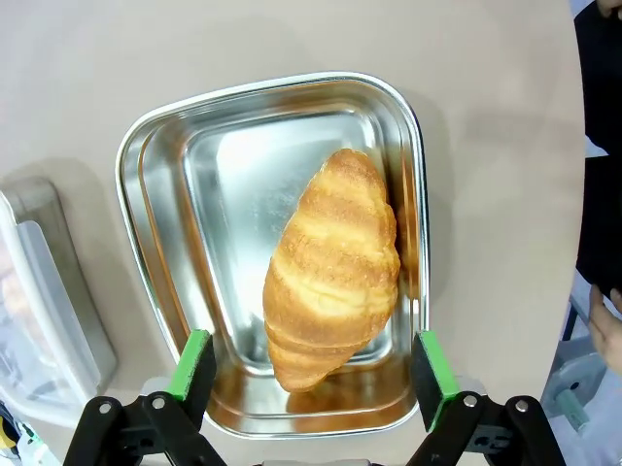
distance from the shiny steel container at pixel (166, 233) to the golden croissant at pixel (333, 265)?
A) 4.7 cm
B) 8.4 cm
B

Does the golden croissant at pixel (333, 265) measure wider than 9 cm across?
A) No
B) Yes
A

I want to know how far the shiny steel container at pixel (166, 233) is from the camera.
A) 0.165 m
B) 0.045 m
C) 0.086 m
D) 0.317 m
A

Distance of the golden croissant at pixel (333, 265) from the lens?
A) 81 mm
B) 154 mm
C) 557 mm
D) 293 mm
B

